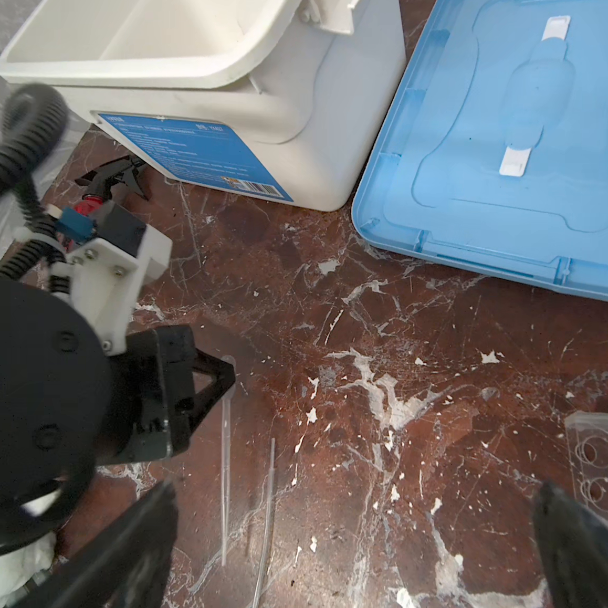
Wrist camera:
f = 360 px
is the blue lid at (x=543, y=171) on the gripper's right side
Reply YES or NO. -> YES.
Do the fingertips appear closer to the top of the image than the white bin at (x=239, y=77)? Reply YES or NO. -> NO.
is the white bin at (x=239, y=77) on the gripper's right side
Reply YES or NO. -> NO.
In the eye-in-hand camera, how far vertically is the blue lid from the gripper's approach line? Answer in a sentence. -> Jog 43 mm up.
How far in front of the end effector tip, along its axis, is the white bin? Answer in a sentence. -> It's 159 mm.
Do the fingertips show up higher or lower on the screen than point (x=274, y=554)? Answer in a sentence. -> In the camera image, the fingertips appear higher than point (x=274, y=554).
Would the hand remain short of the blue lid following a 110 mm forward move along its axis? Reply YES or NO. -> YES.
